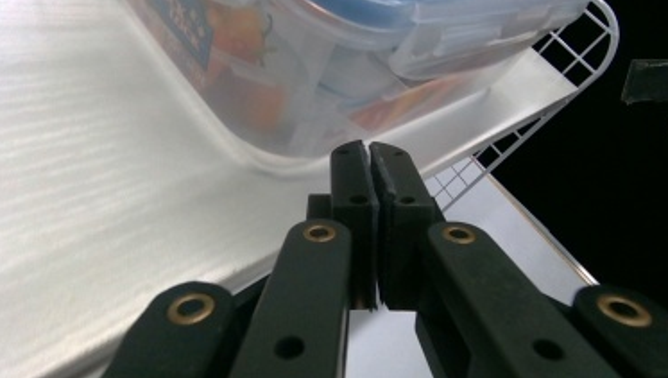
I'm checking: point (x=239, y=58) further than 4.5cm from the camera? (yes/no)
Yes
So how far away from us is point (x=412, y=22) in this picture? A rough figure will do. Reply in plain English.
Point (x=412, y=22) sits 9cm from the camera.
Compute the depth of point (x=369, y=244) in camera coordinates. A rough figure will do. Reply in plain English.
Point (x=369, y=244) lies at roughly 8cm from the camera.
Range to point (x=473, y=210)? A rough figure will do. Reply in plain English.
Measured from the camera, point (x=473, y=210) is 49cm away.
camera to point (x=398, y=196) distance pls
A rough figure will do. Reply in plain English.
Point (x=398, y=196) sits 8cm from the camera.
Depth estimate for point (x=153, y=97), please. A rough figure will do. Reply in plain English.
Looking through the camera, point (x=153, y=97) is about 13cm away.
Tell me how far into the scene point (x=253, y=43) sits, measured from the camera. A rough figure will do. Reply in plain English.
The distance between the camera and point (x=253, y=43) comes out to 10cm.
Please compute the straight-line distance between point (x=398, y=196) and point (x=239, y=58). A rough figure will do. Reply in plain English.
Between point (x=398, y=196) and point (x=239, y=58), the distance is 6cm.
